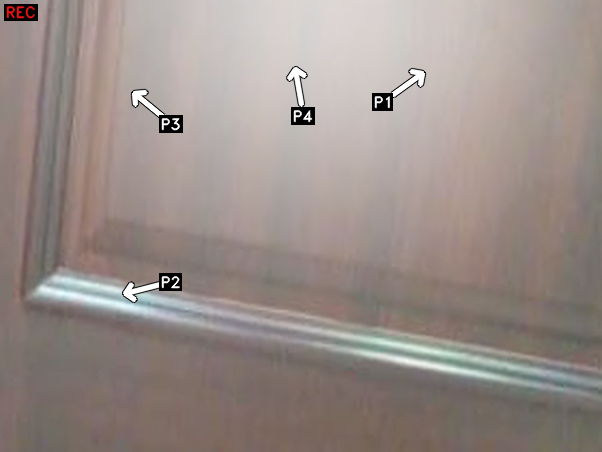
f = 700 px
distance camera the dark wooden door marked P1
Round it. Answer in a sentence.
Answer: The dark wooden door marked P1 lies at roughly 43 cm from the camera.
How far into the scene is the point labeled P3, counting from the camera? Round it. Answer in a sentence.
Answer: Seen from the camera, the point labeled P3 lies at a depth of 41 cm.
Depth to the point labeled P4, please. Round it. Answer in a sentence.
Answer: Judging by eye, the point labeled P4 is 42 cm from the camera.
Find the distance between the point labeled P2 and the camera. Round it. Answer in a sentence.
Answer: The depth of the point labeled P2 is 41 cm.
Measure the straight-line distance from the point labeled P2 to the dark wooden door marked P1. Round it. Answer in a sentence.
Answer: Measured point to point, the point labeled P2 and the dark wooden door marked P1 are 20 cm apart.
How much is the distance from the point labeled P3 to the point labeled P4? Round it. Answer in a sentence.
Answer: Measured point to point, the point labeled P3 and the point labeled P4 are 10 cm apart.
